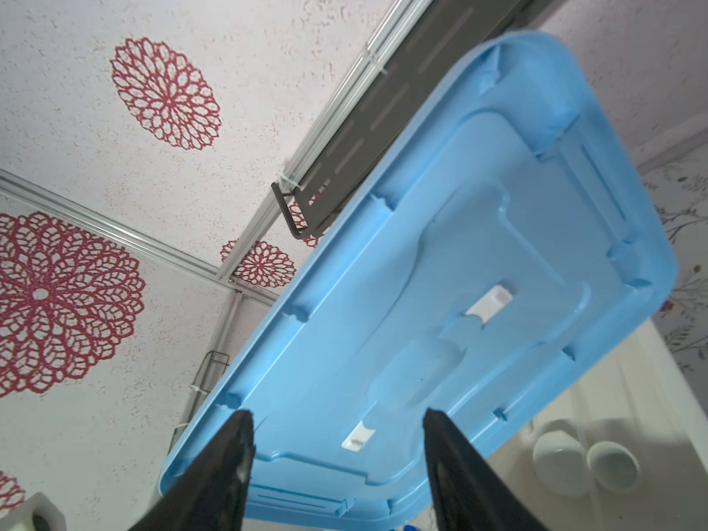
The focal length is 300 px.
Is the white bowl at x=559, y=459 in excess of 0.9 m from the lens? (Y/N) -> N
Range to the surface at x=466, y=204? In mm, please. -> ~130 mm
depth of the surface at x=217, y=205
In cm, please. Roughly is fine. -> ~64 cm
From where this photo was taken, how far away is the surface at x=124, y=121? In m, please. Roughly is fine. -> ~0.50 m
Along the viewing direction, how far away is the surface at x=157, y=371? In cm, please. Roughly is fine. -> ~68 cm
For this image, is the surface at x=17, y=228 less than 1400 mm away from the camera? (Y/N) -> Y
